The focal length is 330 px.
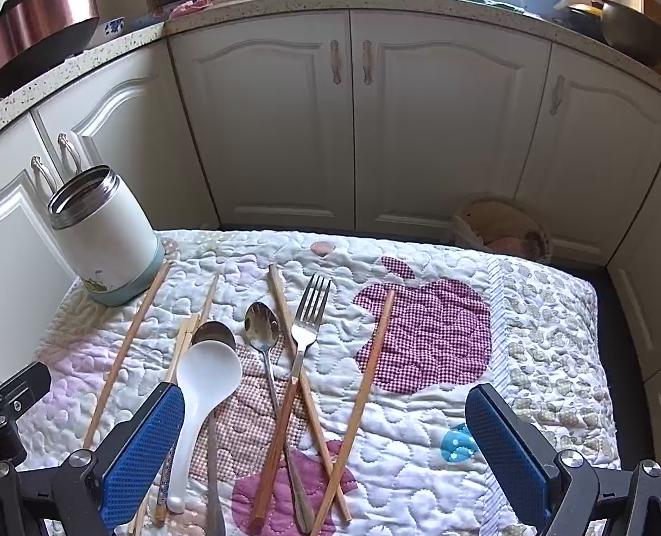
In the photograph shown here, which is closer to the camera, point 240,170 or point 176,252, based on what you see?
point 176,252

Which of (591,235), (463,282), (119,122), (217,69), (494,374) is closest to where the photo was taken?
(494,374)

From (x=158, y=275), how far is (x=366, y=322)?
228 millimetres

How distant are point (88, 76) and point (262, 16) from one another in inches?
15.53

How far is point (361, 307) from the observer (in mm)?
298

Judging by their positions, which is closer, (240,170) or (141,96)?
(141,96)

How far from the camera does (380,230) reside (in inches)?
40.39

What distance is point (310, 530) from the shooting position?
0.171 meters

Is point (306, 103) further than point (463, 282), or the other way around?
point (306, 103)

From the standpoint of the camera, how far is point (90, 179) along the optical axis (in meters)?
0.280

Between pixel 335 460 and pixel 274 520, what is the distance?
6.2 cm

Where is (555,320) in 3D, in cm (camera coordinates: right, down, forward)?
(22.1, 4.7, 27.2)

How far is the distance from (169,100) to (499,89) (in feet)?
2.645

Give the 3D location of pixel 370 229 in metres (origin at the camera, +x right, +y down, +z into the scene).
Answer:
(0.123, -0.119, 1.030)

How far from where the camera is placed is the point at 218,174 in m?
0.958

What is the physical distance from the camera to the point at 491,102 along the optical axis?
2.159 feet

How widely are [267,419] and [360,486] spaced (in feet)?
0.280

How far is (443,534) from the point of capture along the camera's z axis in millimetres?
162

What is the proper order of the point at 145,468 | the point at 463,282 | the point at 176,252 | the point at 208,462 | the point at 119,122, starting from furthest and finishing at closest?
the point at 119,122, the point at 176,252, the point at 463,282, the point at 208,462, the point at 145,468

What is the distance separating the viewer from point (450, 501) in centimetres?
17.7

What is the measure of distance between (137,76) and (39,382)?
0.731 m

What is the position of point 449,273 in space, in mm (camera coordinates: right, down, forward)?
(115, 5, 312)

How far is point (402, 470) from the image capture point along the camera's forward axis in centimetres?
19.7
